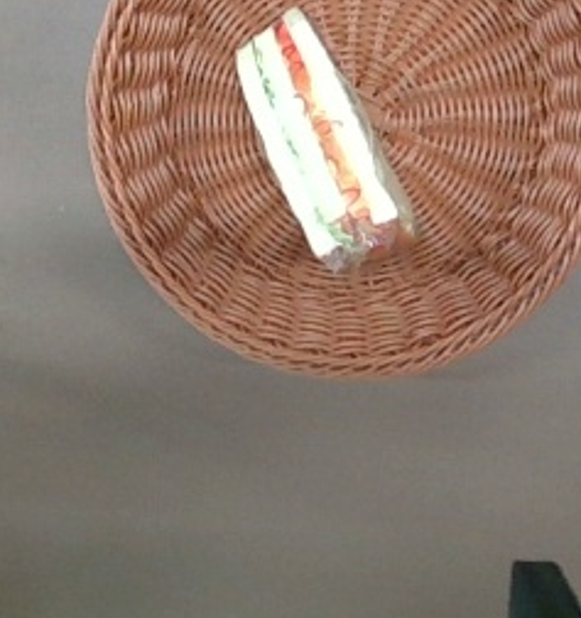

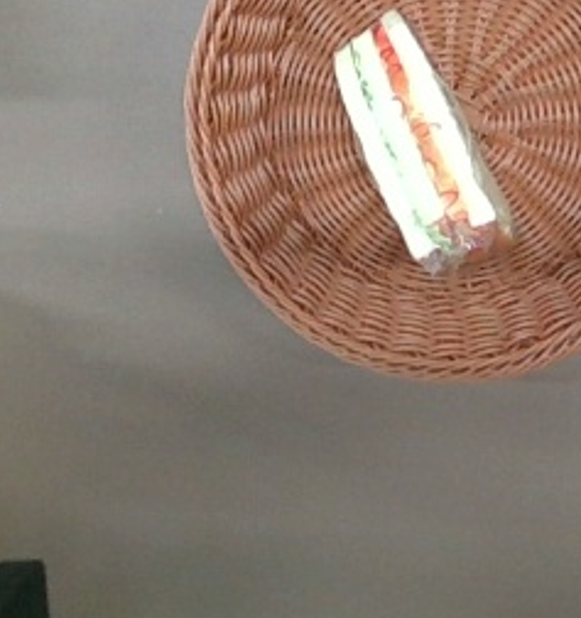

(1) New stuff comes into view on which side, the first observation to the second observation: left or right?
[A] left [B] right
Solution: [A]
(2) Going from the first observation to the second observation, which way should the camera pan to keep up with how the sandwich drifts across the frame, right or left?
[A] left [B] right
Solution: [B]
